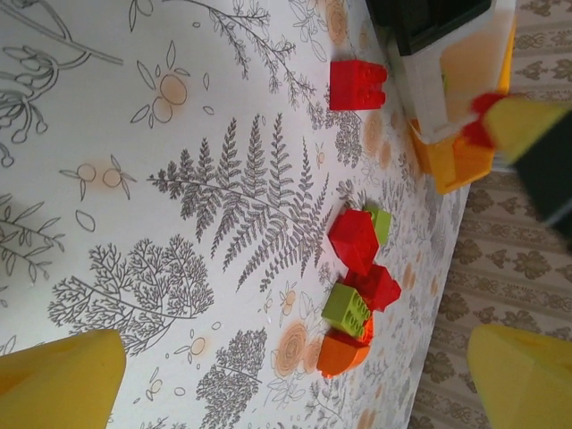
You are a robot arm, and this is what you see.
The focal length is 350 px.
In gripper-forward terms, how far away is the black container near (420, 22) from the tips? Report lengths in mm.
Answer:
215
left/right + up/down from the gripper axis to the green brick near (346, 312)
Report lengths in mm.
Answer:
right by 44; down by 121
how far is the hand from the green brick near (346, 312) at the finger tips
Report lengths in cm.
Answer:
19.7
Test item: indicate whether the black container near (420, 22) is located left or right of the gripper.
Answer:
right
